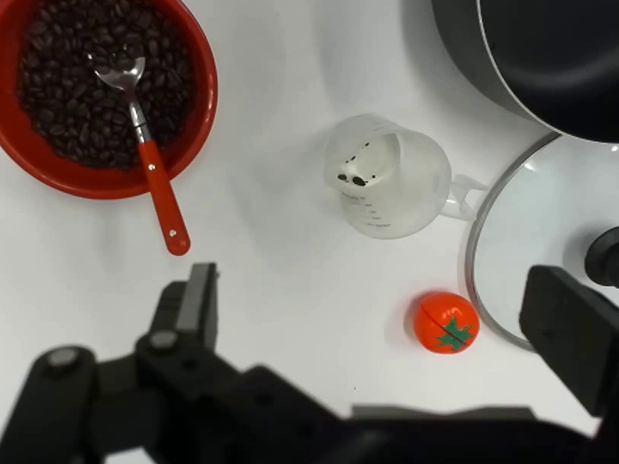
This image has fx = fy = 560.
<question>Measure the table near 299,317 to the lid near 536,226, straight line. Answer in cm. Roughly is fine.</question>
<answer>Approx. 24 centimeters</answer>
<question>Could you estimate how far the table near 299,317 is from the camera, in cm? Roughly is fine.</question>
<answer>Approx. 55 centimeters</answer>
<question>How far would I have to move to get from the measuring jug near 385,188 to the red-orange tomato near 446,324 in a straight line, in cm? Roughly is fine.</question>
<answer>Approx. 16 centimeters</answer>
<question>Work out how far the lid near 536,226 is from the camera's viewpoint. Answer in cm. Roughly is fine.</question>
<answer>Approx. 55 centimeters</answer>
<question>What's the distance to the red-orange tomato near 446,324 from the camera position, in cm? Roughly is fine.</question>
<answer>Approx. 53 centimeters</answer>
